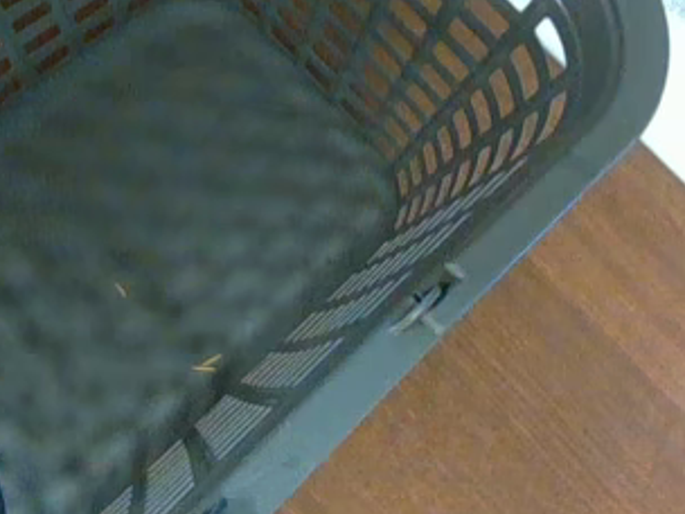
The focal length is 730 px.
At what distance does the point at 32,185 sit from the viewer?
0.468 meters

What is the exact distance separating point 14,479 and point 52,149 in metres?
0.201

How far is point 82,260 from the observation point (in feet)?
1.525

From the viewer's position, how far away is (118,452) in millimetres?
446

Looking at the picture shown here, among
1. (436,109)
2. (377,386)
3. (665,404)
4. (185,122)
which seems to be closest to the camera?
(377,386)

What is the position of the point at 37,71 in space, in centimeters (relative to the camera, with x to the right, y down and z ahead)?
(-19.2, -11.8, 46.2)

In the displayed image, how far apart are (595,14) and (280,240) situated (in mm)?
263

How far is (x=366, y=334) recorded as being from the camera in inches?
9.37

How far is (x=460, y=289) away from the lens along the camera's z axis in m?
0.237

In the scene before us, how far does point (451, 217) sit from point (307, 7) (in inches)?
7.93

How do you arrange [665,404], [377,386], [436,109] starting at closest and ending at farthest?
1. [377,386]
2. [436,109]
3. [665,404]

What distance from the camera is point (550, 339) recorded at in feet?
1.783

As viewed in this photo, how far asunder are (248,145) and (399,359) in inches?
11.71

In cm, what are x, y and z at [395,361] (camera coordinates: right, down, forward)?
(1.7, 3.3, 23.2)

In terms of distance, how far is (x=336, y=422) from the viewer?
226 millimetres

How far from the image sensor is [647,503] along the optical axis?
0.528 metres

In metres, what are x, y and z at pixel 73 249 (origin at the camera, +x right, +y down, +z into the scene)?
(-0.168, -0.005, 0.465)

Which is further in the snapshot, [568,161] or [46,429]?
[46,429]

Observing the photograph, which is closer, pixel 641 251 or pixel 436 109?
pixel 436 109

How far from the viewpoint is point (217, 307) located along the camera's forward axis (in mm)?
473

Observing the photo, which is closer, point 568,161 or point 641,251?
point 568,161

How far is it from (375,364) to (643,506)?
1.278 ft

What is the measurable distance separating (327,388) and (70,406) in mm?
275
